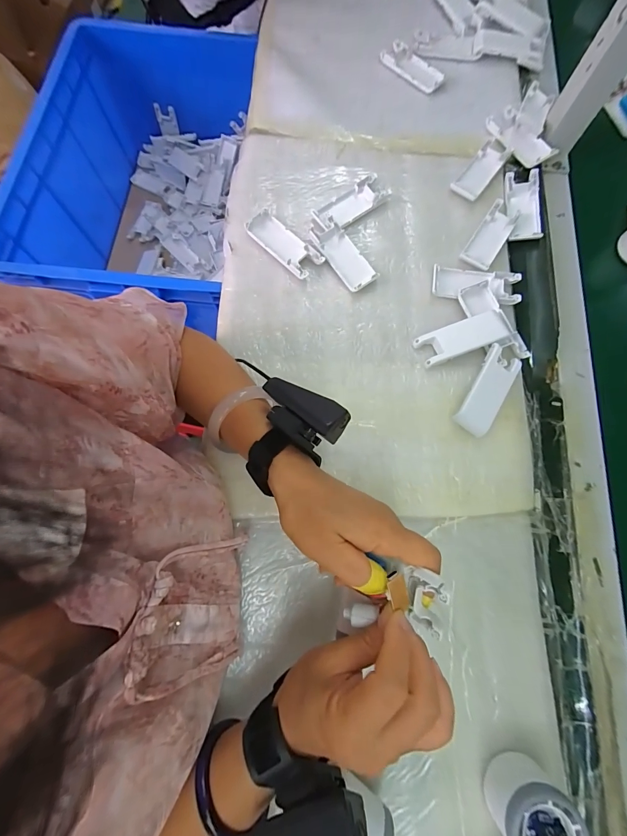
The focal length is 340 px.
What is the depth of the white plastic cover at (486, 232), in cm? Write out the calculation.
Opposite edges: (503, 202), (464, 263)
Real span ≈ 9.2 cm
Span in the image = sqrt((503 - 464)^2 + (263 - 202)^2) = 72 px
Distance = focal length * real span / span in the image = 340 * 9.2 / 72 = 43.4 cm
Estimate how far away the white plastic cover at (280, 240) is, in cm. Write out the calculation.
Opposite edges: (247, 223), (308, 273)
Real span ≈ 10.0 cm
Span in the image = sqrt((308 - 247)^2 + (273 - 223)^2) = 79 px
Distance = focal length * real span / span in the image = 340 * 10.0 / 79 = 43.0 cm
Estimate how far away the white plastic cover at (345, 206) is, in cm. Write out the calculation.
Opposite edges: (312, 228), (377, 185)
Real span ≈ 10.1 cm
Span in the image = sqrt((377 - 312)^2 + (228 - 185)^2) = 78 px
Distance = focal length * real span / span in the image = 340 * 10.1 / 78 = 44.0 cm
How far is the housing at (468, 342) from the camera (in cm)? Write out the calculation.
Opposite edges: (415, 348), (504, 315)
Real span ≈ 11.0 cm
Span in the image = sqrt((504 - 415)^2 + (348 - 315)^2) = 95 px
Distance = focal length * real span / span in the image = 340 * 11.0 / 95 = 39.4 cm
